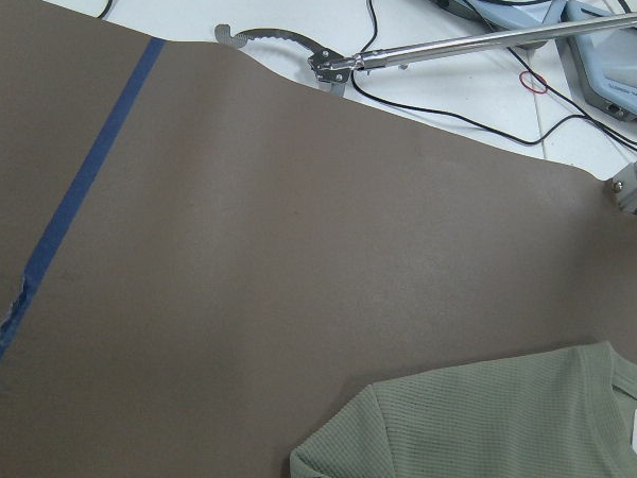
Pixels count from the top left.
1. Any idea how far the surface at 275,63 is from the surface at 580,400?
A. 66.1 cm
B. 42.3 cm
B.
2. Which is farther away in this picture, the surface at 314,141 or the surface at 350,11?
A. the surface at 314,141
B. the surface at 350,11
B.
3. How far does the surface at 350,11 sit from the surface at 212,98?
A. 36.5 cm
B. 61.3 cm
A.
